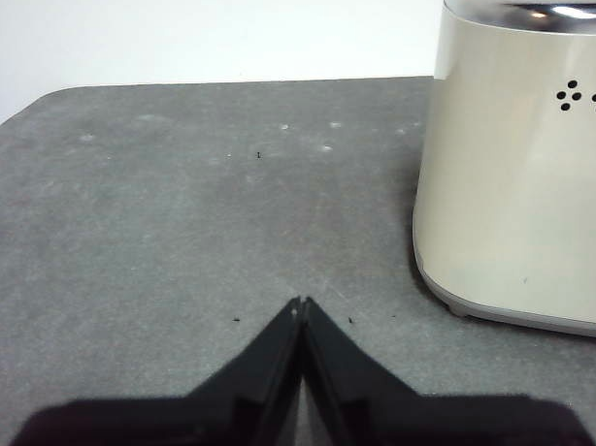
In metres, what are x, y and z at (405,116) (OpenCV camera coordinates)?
(0.136, -0.135, 0.558)

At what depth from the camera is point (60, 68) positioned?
2.250 ft

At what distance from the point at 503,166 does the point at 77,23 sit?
669 millimetres

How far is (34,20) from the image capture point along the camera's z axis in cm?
64.8

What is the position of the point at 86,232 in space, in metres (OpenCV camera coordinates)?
(-0.173, 0.008, 0.364)

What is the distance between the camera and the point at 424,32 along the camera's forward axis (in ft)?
2.190

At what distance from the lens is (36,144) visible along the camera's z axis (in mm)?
517

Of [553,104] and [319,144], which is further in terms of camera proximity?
[319,144]

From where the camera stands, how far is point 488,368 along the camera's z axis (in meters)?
0.241

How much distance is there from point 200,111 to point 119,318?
37.8 centimetres

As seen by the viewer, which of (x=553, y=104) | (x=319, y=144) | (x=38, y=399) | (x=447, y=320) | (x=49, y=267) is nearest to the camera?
(x=553, y=104)

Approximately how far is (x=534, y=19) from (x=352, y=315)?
0.183 m

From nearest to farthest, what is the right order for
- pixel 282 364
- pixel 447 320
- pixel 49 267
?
pixel 282 364 → pixel 447 320 → pixel 49 267

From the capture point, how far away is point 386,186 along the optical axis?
0.413 m

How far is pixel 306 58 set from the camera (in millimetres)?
685

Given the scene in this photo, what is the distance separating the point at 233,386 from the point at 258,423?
1.3cm

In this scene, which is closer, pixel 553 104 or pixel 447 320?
pixel 553 104

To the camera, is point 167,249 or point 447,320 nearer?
point 447,320

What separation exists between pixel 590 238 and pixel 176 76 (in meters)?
0.635

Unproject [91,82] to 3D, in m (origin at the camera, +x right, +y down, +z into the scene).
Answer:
(-0.324, -0.221, 0.699)

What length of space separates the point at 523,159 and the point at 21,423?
0.900 ft

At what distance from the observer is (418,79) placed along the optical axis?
27.10 inches

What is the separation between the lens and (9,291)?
0.307 m
